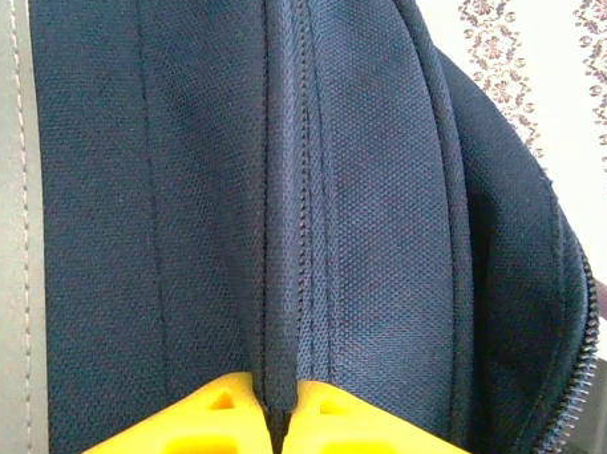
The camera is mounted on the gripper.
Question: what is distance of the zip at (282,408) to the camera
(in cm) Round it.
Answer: About 8 centimeters from the camera.

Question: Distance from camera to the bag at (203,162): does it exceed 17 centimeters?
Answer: no

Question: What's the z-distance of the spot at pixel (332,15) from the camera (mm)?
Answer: Estimated at 124 millimeters.

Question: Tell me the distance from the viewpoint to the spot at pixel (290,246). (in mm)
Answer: 88 millimeters or so.

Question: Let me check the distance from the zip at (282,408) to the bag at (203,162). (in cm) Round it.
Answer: It comes to 5 centimeters.

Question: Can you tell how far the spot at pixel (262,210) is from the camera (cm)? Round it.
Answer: Looks like 9 centimeters.

